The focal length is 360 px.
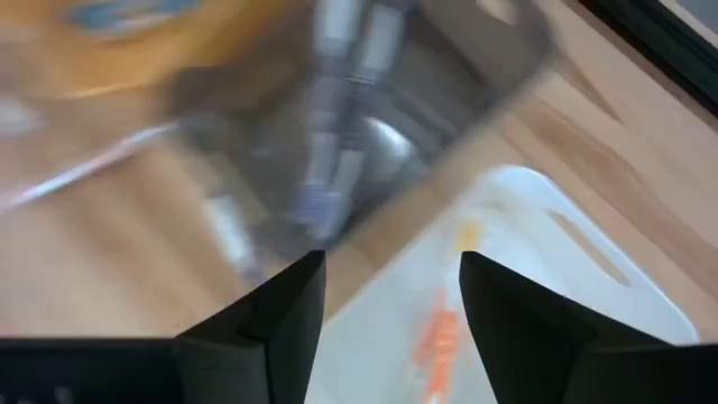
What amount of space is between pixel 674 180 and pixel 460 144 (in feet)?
0.499

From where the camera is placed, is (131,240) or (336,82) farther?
(131,240)

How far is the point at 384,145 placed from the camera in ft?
0.872

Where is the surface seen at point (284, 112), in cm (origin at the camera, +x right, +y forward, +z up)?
(-5.7, 27.7, 6.9)

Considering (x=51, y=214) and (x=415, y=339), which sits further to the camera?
(x=51, y=214)

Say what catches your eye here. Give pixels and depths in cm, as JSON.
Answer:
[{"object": "grey bin", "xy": [370, 101], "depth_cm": 26.4}, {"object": "orange toothbrush", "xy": [441, 336], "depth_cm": 25.8}]

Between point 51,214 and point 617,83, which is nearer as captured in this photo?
point 617,83

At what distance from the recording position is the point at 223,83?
283mm

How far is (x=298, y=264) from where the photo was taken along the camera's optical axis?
9.3cm

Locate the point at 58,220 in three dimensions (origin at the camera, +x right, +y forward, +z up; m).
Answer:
(-0.242, 0.290, -0.014)

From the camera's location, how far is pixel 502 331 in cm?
8.0

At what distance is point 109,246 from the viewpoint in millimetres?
285

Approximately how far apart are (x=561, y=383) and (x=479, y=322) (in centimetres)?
3.0

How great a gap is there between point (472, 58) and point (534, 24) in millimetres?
52

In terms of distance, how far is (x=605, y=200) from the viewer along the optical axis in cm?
25.9

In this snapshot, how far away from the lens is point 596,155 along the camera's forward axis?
0.261m

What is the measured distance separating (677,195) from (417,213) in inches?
7.19

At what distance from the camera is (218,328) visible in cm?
6.1
